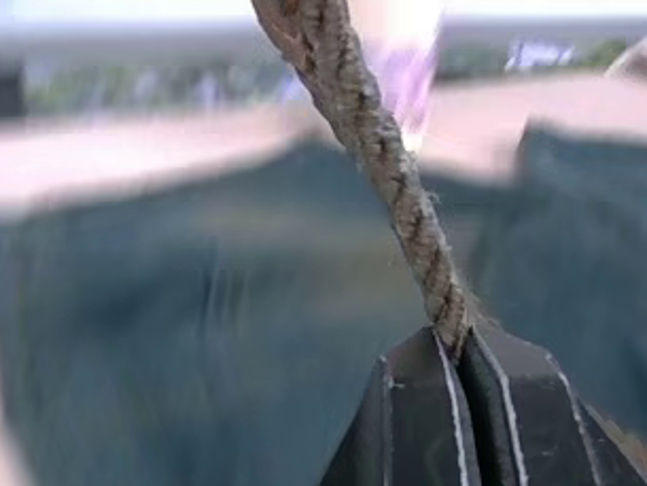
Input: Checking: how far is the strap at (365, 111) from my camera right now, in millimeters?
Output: About 84 mm.
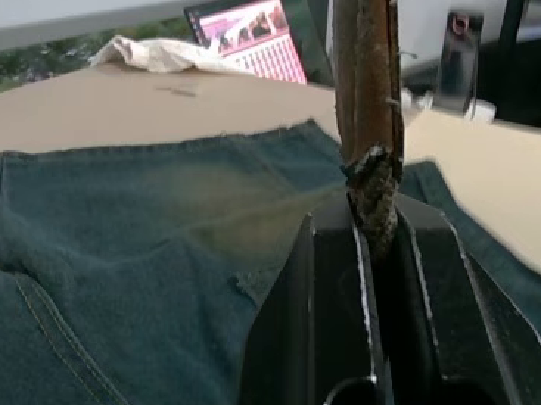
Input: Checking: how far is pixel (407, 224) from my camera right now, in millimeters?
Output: About 76 mm.
